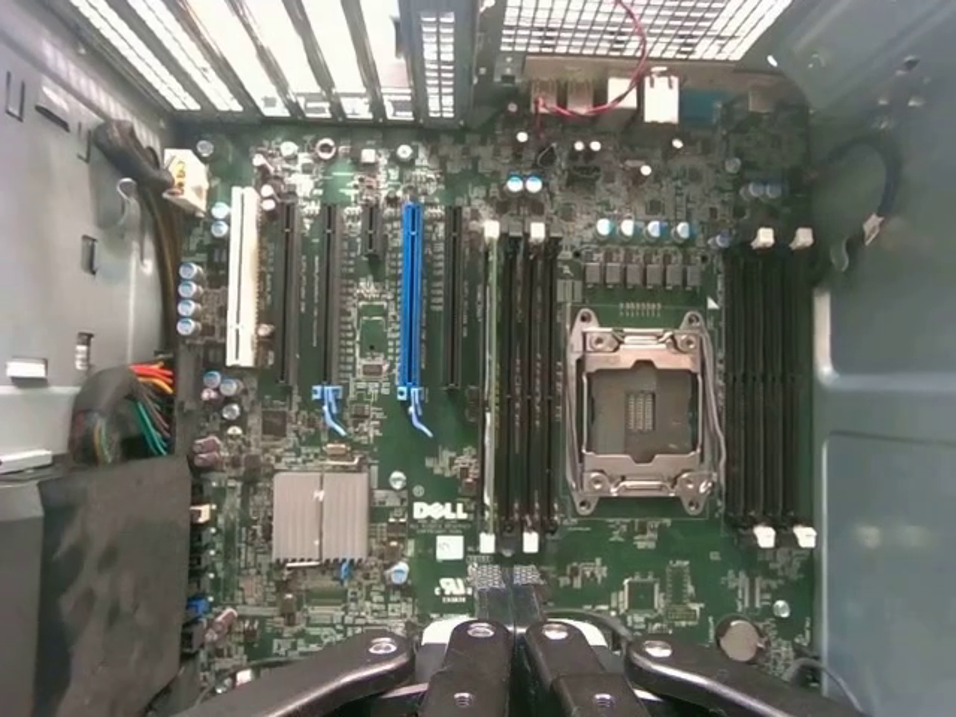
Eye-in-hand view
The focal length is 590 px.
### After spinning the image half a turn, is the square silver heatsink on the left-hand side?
No

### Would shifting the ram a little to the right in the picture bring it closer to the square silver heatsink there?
No

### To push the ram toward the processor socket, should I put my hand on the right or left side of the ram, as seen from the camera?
Left

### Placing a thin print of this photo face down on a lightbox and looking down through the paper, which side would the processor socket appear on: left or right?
Left

